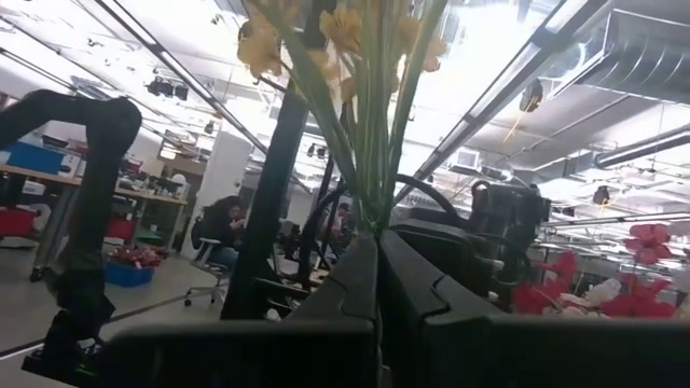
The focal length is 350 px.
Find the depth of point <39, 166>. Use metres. 2.953
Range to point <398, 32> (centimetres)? 11.6
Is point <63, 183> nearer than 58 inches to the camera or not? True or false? false
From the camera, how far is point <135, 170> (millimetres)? 4401
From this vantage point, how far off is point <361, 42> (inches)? 4.6
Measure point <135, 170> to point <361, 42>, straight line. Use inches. 198.6
